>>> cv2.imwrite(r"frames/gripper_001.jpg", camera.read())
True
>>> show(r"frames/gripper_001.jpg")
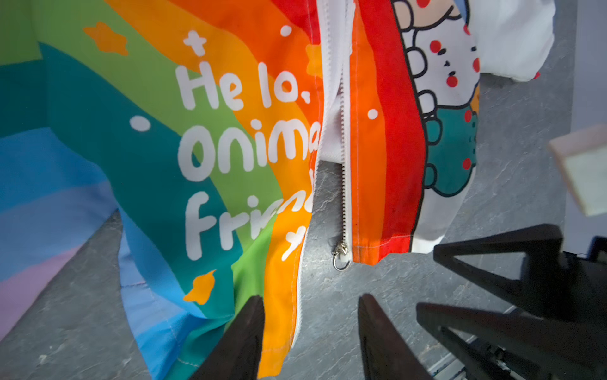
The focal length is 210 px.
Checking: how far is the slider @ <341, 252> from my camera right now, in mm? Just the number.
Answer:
219
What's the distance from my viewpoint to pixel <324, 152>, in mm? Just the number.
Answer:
190
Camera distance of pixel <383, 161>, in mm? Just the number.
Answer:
188
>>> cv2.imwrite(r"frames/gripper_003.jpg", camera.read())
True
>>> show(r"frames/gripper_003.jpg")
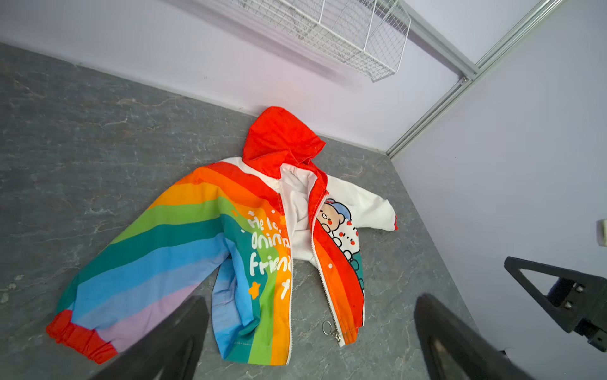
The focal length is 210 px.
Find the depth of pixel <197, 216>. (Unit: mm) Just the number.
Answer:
390
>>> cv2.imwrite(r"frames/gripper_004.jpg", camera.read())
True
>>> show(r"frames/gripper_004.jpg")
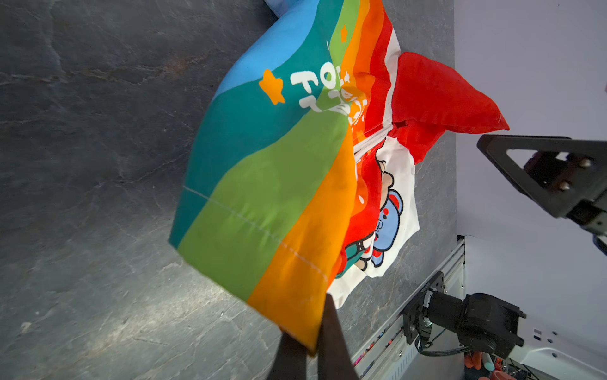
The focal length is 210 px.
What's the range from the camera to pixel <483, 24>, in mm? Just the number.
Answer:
568
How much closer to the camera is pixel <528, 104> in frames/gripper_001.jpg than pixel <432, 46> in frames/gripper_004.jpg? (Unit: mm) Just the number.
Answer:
134
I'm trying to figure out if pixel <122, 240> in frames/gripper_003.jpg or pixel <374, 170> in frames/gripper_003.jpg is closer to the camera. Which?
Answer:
pixel <122, 240> in frames/gripper_003.jpg
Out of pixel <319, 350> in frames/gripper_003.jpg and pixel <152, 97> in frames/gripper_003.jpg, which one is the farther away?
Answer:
pixel <152, 97> in frames/gripper_003.jpg
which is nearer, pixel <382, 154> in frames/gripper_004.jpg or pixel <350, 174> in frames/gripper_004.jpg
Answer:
pixel <350, 174> in frames/gripper_004.jpg
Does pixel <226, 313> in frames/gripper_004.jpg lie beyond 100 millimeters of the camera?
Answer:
Yes.
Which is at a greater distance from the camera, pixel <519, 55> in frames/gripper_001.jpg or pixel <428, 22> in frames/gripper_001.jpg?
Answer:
pixel <519, 55> in frames/gripper_001.jpg
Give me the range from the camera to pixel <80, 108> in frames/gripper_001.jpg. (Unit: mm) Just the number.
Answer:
93
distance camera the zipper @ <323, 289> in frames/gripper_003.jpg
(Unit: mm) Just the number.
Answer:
442
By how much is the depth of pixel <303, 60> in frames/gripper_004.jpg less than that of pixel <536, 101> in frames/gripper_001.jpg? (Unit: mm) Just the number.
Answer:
194
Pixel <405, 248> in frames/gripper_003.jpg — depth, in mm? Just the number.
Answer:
653
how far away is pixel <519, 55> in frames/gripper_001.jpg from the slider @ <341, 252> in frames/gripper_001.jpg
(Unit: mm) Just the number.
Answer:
334
